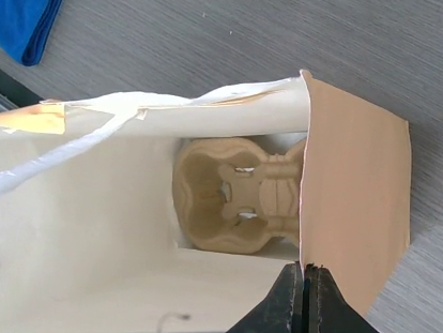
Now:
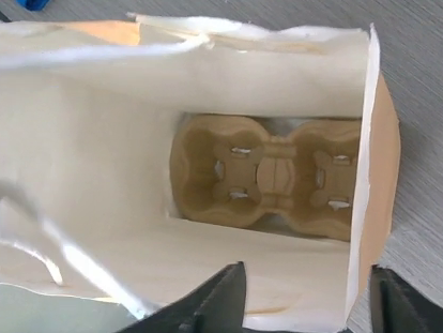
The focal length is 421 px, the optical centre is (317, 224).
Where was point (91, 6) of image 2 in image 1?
[80, 50]
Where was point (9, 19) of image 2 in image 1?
[13, 79]
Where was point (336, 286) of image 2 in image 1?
hidden
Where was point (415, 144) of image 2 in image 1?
[427, 129]
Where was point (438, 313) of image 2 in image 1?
on the gripper
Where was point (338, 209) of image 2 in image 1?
hidden
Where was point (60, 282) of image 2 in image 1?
out of view
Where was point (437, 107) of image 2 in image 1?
out of view
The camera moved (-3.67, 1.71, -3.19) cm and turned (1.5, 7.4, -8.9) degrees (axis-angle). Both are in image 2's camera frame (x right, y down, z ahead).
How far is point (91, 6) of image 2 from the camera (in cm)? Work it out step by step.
Same point in image 1: (80, 50)
Lens distortion: small
Without the rotation = (80, 50) rotated by (-1.5, -7.4, 8.9) degrees = (38, 8)
Parallax in x = 38 − 91 = -53 px
Pixels from centre = 38 − 317 = -279 px
Depth = (focal length × move right − pixels from centre × move ahead) / parallax = (421 × (-3.67) − (-279) × (-3.19)) / (-53) = (-1545.07 − 890.01) / (-53) = -2435.08 / (-53) = 45.9 cm
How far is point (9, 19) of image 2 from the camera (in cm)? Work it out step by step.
Same point in image 1: (13, 79)
Lens distortion: too large to triangulate
Estimated depth ≈ 49.1 cm
